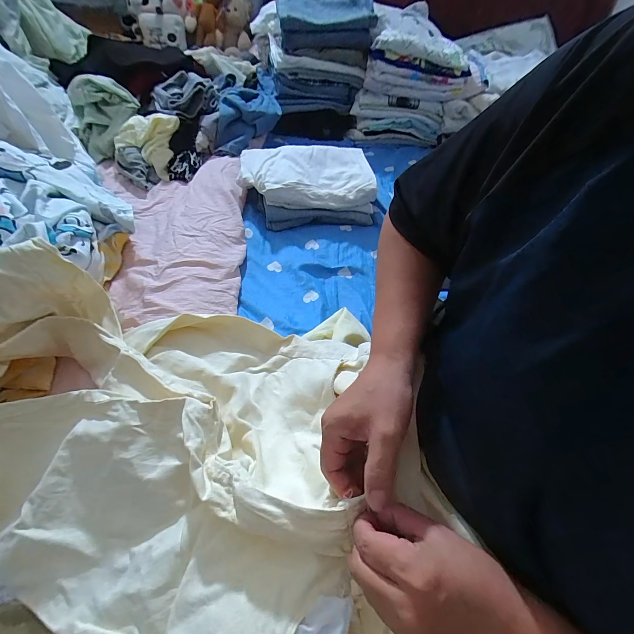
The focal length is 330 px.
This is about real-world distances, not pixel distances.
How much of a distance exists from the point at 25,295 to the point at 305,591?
451mm

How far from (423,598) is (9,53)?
59.53 inches

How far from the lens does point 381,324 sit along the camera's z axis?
318 millimetres

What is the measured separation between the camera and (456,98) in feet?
3.09

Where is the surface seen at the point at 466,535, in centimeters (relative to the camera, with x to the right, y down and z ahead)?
(11.8, 17.2, 26.0)

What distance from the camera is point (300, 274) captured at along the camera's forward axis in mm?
651

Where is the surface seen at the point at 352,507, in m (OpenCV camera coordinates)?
(0.028, 0.150, 0.260)

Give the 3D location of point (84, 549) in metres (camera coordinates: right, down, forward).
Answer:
(-0.257, 0.256, 0.363)

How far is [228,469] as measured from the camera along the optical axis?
325 millimetres

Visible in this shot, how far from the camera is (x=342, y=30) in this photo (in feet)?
2.88

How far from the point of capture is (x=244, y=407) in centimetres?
41.3

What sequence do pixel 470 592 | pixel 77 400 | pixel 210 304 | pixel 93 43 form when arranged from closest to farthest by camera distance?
pixel 470 592 → pixel 77 400 → pixel 210 304 → pixel 93 43

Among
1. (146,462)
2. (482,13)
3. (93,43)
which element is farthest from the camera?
(482,13)

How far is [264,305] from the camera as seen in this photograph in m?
0.59

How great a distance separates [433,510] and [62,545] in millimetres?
398

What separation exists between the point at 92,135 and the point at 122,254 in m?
0.46

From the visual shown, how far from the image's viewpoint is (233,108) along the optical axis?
872mm

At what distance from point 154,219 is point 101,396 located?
48.3 centimetres

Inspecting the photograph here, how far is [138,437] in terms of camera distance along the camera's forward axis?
14.72 inches

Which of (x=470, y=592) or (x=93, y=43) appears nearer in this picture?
(x=470, y=592)

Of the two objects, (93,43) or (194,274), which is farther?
(93,43)

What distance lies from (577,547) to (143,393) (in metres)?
0.47

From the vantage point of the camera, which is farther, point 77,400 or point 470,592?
point 77,400
